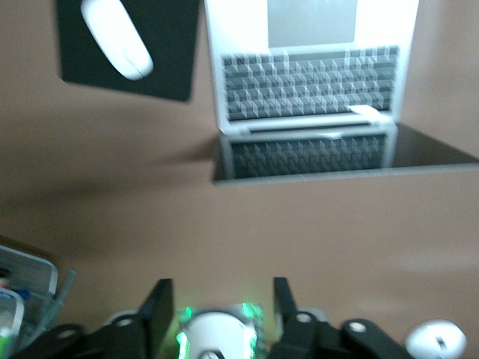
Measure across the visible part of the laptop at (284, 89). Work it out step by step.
Physical span ≈ 30.6 cm
Opposite edges: (214, 89), (403, 89)
Apparent span = 403 − 214 = 189 px
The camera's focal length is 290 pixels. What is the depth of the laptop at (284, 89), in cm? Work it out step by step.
Distance from the camera = focal length × physical span / apparent span = 290 × 30.6 / 189 = 47.0 cm
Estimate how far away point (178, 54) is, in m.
0.44
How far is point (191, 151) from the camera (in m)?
0.51
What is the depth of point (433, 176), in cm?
53.7
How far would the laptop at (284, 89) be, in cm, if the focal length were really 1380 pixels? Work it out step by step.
Distance from the camera = focal length × physical span / apparent span = 1380 × 30.6 / 189 = 223.4 cm
